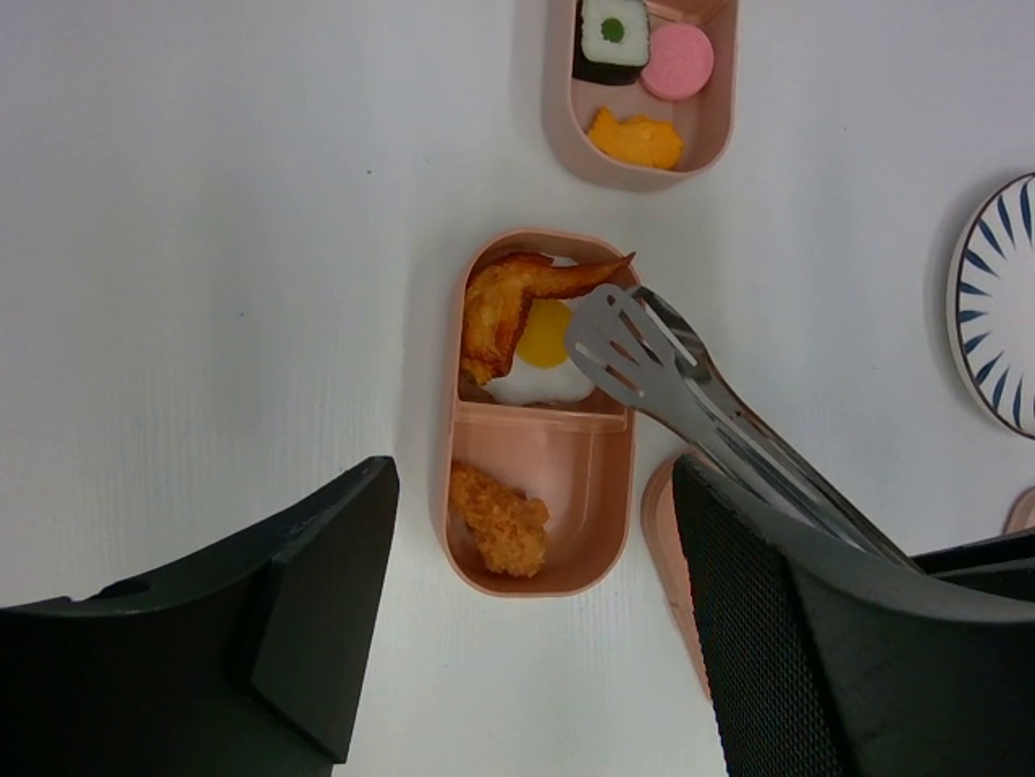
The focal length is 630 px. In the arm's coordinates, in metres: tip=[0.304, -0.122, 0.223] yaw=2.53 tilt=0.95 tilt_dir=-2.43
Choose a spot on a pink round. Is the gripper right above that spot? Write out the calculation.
Pink round: pixel (676, 72)
Spot straight below the gripper: (414, 437)
Error right in the picture: about 0.147 m
Error up in the picture: about 0.212 m
Picture right, in the arm's axes = (cos(yaw), sin(yaw)) = (cos(2.53), sin(2.53)) = (-0.819, 0.574)
Picture up, in the arm's axes = (-sin(yaw), cos(yaw)) = (-0.574, -0.819)
Move = error right * picture right + error up * picture up = 0.147 * (-0.819, 0.574) + 0.212 * (-0.574, -0.819) = (-0.242, -0.089) m
Goal = tip + move = (0.304, -0.122) + (-0.242, -0.089) = (0.062, -0.211) m
Distance to move = sqrt((-0.242)^2 + (-0.089)^2) = 0.258 m
Lined up (within 0.02 m)? 0.258 >= 0.02, so no
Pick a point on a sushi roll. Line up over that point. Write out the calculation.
Sushi roll: pixel (612, 28)
Spot straight below the gripper: (414, 437)
Error right in the picture: about 0.104 m
Error up in the picture: about 0.227 m
Picture right, in the arm's axes = (cos(yaw), sin(yaw)) = (cos(2.53), sin(2.53)) = (-0.819, 0.574)
Picture up, in the arm's axes = (-sin(yaw), cos(yaw)) = (-0.574, -0.819)
Move = error right * picture right + error up * picture up = 0.104 * (-0.819, 0.574) + 0.227 * (-0.574, -0.819) = (-0.215, -0.126) m
Goal = tip + move = (0.304, -0.122) + (-0.215, -0.126) = (0.089, -0.248) m
Distance to move = sqrt((-0.215)^2 + (-0.126)^2) = 0.249 m
Lined up to begin with (within 0.02 m)? 0.249 >= 0.02, so no
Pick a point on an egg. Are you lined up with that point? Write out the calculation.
Egg: pixel (544, 376)
Spot straight below the gripper: (414, 437)
Error right in the picture: about 0.074 m
Error up in the picture: about 0.034 m
Picture right, in the arm's axes = (cos(yaw), sin(yaw)) = (cos(2.53), sin(2.53)) = (-0.819, 0.574)
Picture up, in the arm's axes = (-sin(yaw), cos(yaw)) = (-0.574, -0.819)
Move = error right * picture right + error up * picture up = 0.074 * (-0.819, 0.574) + 0.034 * (-0.574, -0.819) = (-0.080, 0.015) m
Goal = tip + move = (0.304, -0.122) + (-0.080, 0.015) = (0.224, -0.107) m
Distance to move = sqrt((-0.080)^2 + 0.015^2) = 0.081 m
Lined up (within 0.02 m)? 0.081 >= 0.02, so no
